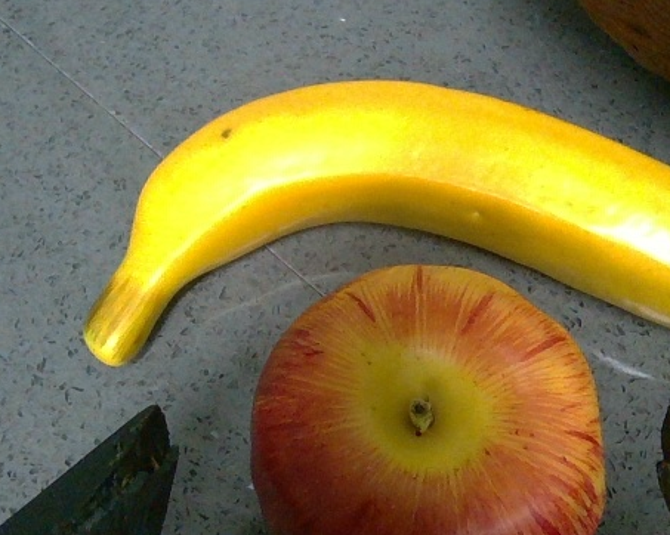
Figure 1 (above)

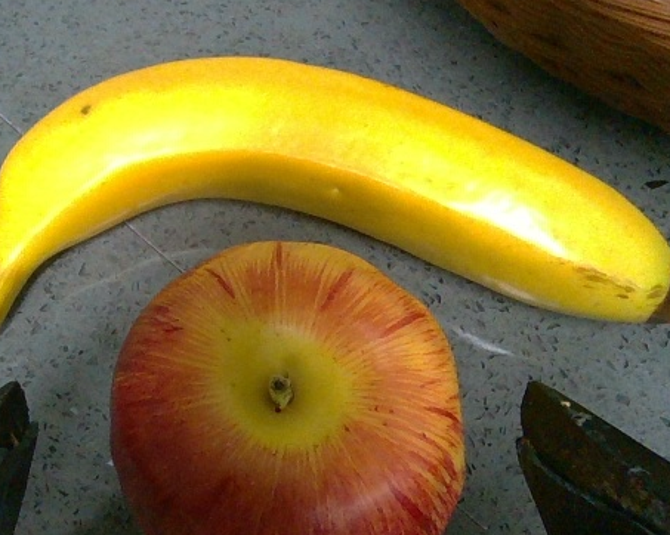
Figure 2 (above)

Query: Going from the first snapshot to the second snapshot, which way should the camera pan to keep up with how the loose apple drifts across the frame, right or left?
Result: left
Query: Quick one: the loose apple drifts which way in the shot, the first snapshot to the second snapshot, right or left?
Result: left
